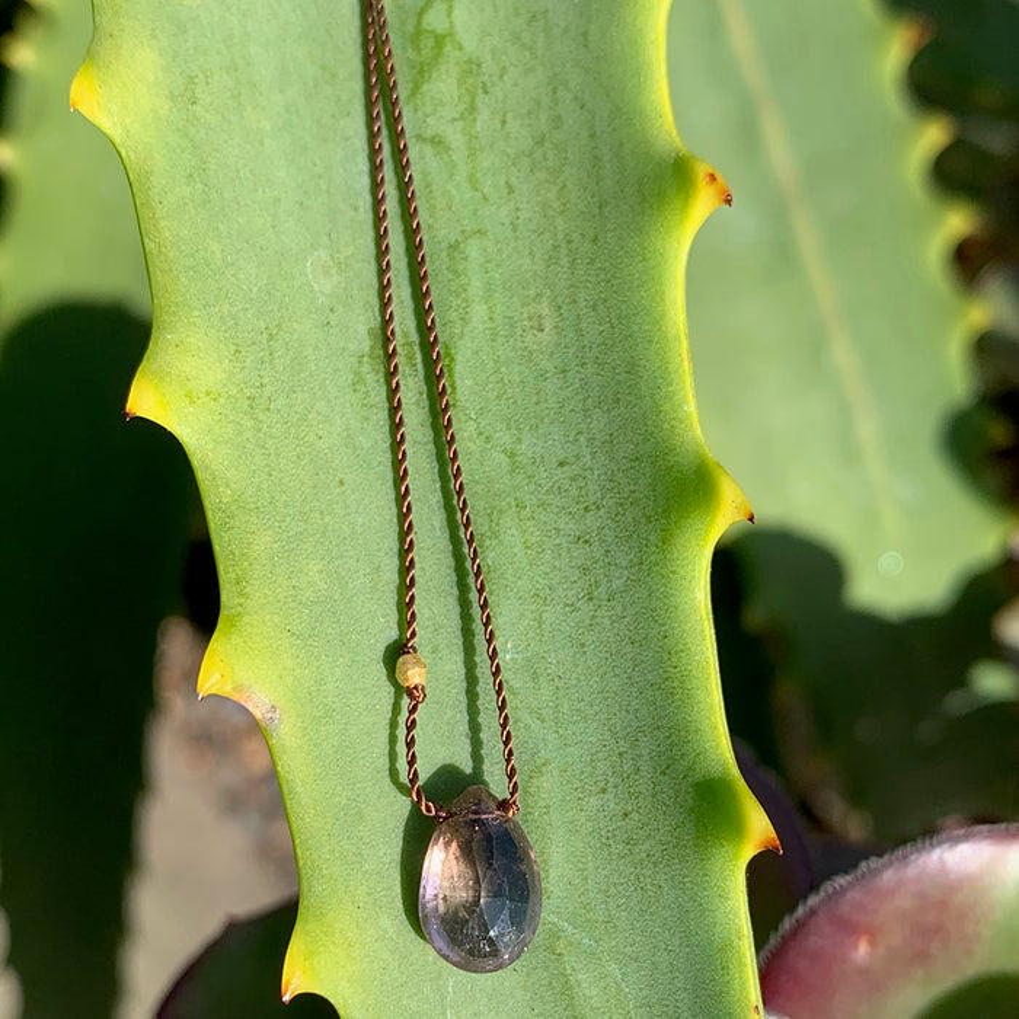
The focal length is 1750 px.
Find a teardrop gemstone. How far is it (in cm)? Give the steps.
Location: (479, 885)
Edges: (478, 786), (481, 971)
Apparent span = sqrt((481 - 478)^2 + (971 - 786)^2) = 185 px
Real span: about 1.3 cm
Depth = focal length * real span / apparent span = 1750 * 1.3 / 185 = 12.3 cm
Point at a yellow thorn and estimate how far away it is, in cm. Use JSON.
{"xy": [702, 189], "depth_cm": 12.0}
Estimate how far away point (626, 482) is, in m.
0.123
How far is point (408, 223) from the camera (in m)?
0.125
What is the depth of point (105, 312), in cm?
16.3
